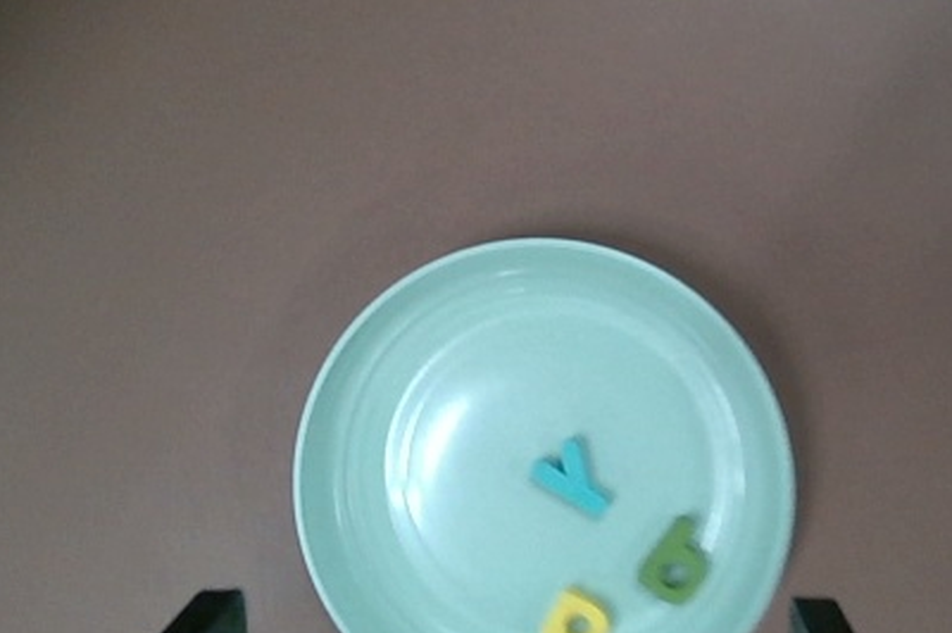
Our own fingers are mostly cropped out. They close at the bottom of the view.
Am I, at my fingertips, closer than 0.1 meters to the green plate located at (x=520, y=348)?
no
